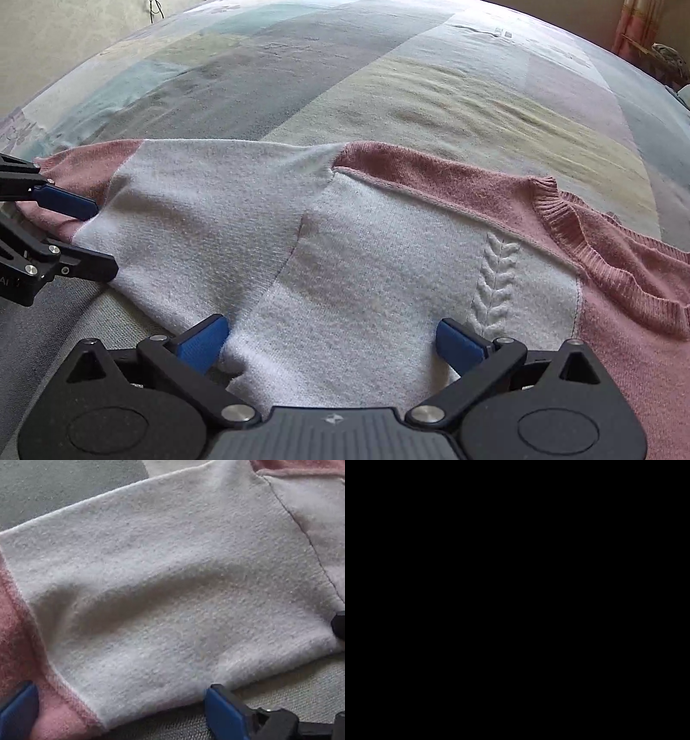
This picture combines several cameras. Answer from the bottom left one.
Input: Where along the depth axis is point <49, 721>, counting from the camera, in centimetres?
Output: 13.7 cm, roughly.
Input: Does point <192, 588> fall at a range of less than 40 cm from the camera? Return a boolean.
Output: true
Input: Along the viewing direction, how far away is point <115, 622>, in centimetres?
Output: It's roughly 17.3 cm from the lens.
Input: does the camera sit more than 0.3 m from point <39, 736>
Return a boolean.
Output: false
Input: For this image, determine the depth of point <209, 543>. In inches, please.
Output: Point <209, 543> sits about 8.1 in away.
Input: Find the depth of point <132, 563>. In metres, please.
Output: Somewhere near 0.188 m.
